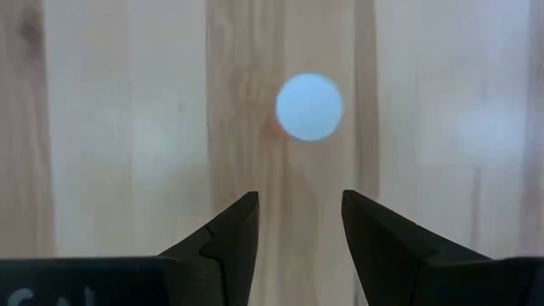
In this picture, how far from the camera is the surface at (239, 35)? Tell me briefly.
=> 166 millimetres or so.
Is the gap between the camera and the surface at (281, 197) smaller than 90 millimetres?
=> no
Report the depth value at the surface at (194, 18). Tell me briefly.
=> Roughly 163 millimetres from the viewpoint.
Camera distance of the surface at (490, 256)? Tell me briefly.
=> Depth: 192 millimetres.
I need to know if the surface at (409, 211) is closer than 100 millimetres to the camera.
=> no
